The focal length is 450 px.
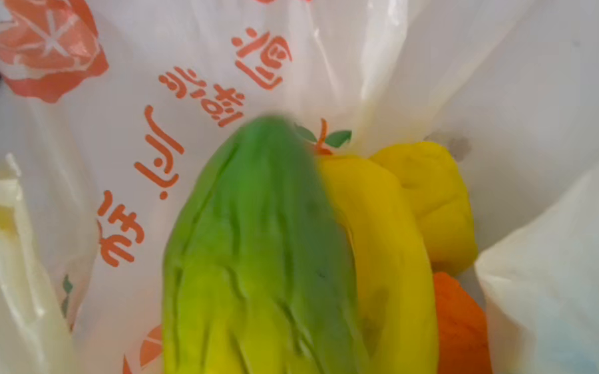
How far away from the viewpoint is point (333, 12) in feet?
0.480

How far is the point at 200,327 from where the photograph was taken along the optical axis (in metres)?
0.087

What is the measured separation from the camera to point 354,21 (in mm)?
147

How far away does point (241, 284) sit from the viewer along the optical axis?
87mm

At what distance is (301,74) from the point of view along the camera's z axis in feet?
0.517

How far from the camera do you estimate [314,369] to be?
0.080 m

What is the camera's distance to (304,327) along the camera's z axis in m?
0.083

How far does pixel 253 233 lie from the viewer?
9.1cm

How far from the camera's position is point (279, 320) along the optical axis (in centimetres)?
8.3
